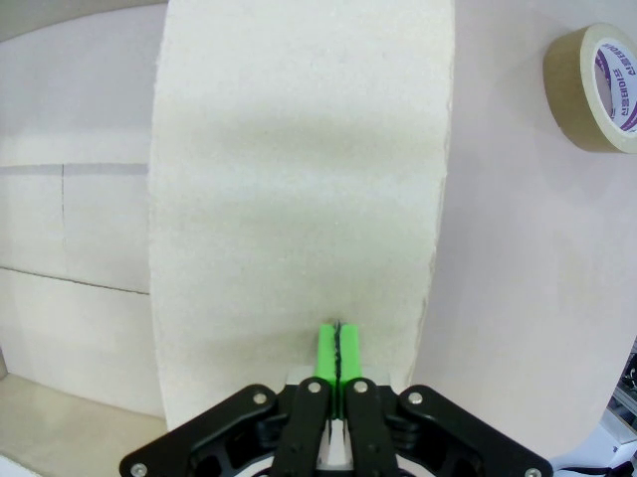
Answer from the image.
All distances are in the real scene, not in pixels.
The segment joining point 100,411 and point 505,222 has a length of 39.2cm.
From the camera's viewpoint, the farther of point 595,422 and point 105,223 is point 595,422.
When point 590,43 and point 100,411 are compared by distance to the camera, the closer is point 590,43.
The range from the camera to point 228,258 is 14.2cm.
The photo places point 194,461 at a depth of 7.4cm.
